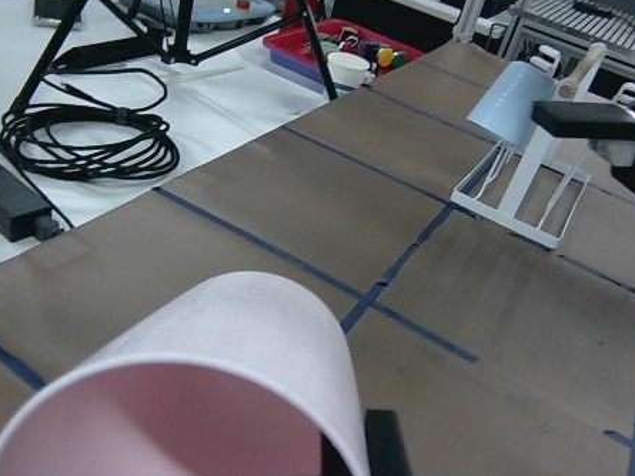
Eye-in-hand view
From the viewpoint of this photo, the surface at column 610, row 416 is 21.2 in away.
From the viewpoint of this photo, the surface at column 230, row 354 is 4.9 in away.
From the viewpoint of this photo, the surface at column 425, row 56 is 48.9 in away.
